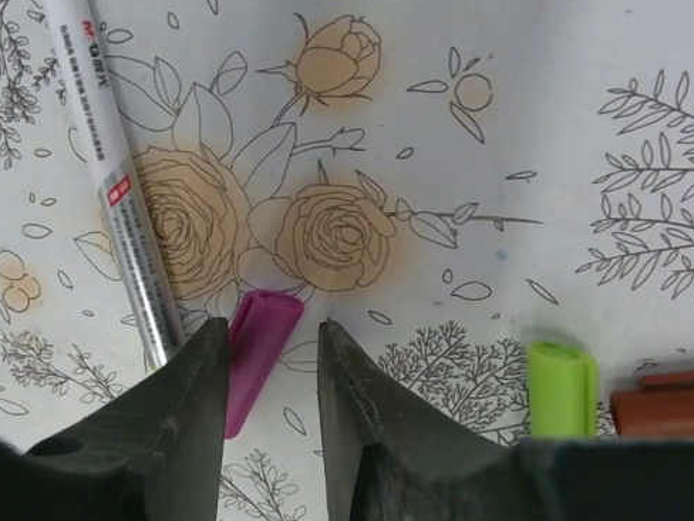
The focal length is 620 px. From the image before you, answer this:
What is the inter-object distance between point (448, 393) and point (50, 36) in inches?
5.11

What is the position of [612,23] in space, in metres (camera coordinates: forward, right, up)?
(0.127, 0.051, 0.047)

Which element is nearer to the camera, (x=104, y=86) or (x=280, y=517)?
(x=104, y=86)

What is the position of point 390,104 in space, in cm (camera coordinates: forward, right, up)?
(13.6, 0.9, 3.4)

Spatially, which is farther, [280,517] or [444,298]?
[280,517]

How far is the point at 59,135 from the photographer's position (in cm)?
14.8

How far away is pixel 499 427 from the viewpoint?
0.154 metres

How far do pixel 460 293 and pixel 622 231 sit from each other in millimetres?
36

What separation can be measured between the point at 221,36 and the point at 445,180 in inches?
2.35

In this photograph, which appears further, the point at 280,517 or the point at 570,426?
the point at 280,517

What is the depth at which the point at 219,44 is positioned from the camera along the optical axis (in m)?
0.137

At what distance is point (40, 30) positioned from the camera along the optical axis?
0.141 m

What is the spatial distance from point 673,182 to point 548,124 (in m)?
0.028

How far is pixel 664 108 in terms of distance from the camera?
13.0 cm

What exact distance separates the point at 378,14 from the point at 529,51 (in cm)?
3.2

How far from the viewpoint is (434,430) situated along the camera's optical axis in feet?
0.271

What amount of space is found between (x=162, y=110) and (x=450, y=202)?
0.231 ft

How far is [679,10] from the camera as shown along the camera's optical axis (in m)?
0.125

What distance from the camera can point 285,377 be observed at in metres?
0.158

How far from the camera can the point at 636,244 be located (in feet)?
0.453

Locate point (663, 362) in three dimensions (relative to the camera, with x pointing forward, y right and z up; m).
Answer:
(0.144, 0.069, -0.022)
